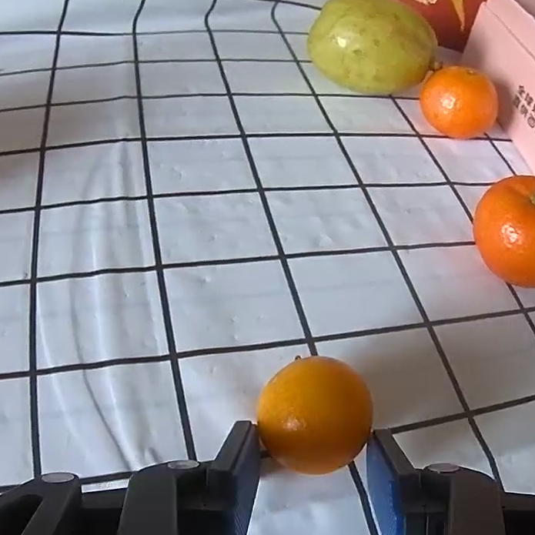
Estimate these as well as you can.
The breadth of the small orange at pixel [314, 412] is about 0.03 m.
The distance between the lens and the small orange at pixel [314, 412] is 0.14 m.
